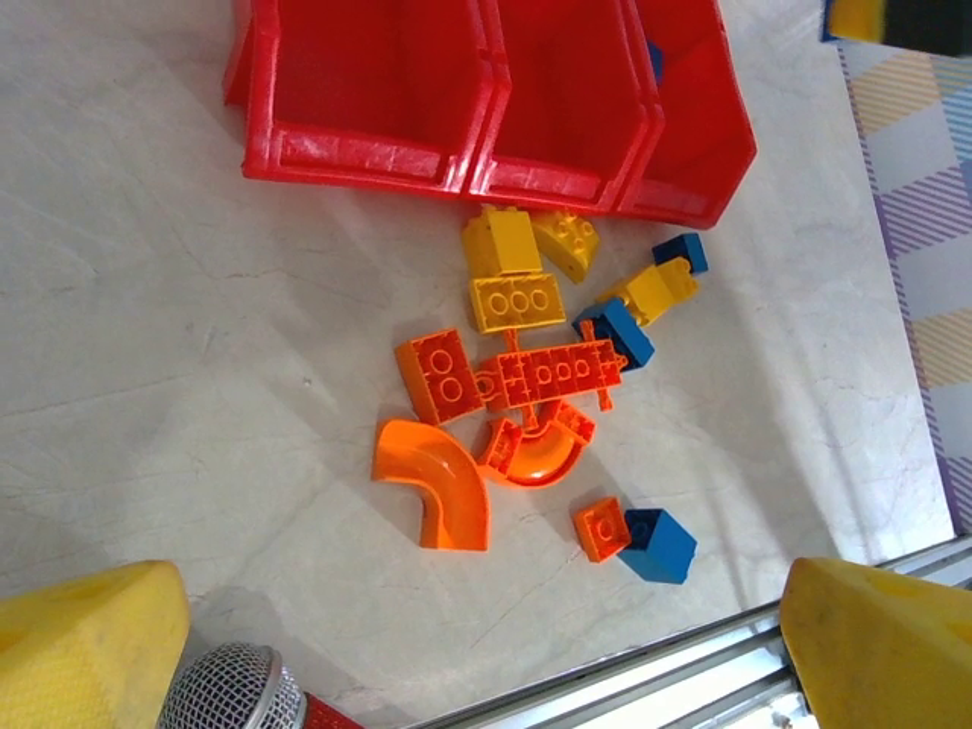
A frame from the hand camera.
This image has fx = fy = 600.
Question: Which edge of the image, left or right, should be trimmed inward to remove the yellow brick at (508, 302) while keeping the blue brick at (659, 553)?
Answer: Left.

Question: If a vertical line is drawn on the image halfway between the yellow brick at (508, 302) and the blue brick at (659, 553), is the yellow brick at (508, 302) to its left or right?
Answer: Left.

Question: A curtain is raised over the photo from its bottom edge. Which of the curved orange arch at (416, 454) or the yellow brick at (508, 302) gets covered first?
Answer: The curved orange arch.

